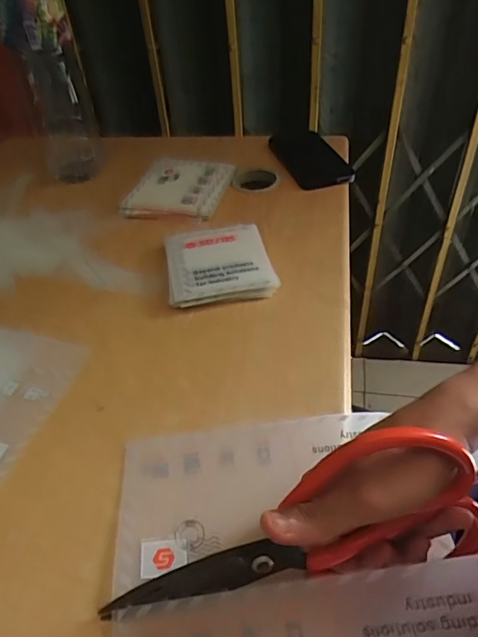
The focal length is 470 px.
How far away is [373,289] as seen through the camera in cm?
122.8

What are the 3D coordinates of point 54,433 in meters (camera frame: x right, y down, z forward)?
(-0.140, 0.087, 0.354)

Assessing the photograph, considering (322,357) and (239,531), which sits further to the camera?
(322,357)

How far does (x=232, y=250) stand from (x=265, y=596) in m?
0.328

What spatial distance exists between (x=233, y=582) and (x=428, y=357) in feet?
4.214

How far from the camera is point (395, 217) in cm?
107.1

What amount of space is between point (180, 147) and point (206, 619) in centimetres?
64.0

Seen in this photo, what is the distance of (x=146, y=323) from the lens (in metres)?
0.442

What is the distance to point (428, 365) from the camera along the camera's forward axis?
1.340m

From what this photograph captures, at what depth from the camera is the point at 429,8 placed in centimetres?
74.6

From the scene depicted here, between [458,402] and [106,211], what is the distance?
18.66 inches

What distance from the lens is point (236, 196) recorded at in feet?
1.911

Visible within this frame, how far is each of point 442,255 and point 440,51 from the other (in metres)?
0.446

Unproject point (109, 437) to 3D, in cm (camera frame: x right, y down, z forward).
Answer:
(-9.8, 9.0, 35.2)

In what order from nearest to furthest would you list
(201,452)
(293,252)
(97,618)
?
(97,618) < (201,452) < (293,252)

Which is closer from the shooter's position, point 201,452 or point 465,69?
point 201,452

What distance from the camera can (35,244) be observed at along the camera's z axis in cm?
54.1

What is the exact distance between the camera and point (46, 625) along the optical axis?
0.862 ft

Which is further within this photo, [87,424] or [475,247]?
[475,247]

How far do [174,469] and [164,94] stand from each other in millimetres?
834

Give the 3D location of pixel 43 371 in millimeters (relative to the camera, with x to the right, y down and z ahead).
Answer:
(-168, 45, 401)

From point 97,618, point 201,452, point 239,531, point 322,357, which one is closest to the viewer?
point 97,618

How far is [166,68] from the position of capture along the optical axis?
0.900m
